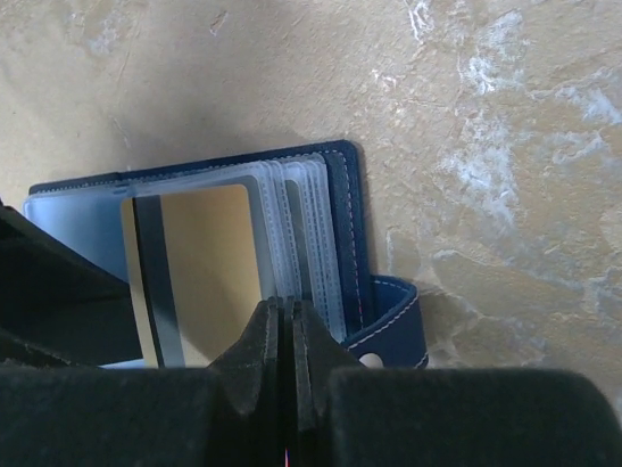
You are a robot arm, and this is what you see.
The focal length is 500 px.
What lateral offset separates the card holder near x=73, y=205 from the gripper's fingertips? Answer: It comes to 92 mm left.
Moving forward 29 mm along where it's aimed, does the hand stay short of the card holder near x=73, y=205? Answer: Yes
